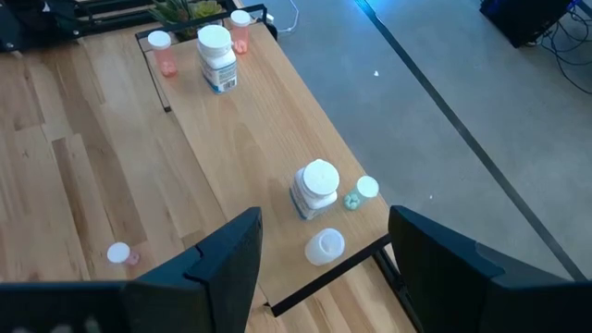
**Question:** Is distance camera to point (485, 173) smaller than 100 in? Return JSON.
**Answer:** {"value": true}

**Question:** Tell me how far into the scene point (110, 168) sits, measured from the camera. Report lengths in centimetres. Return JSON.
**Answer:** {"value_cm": 50.8}

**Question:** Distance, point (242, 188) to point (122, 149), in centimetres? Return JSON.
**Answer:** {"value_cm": 28.7}

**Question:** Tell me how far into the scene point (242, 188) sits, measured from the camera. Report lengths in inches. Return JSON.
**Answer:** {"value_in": 15.1}

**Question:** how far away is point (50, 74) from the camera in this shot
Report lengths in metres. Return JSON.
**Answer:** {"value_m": 0.557}

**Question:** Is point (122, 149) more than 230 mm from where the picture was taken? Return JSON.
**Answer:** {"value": true}

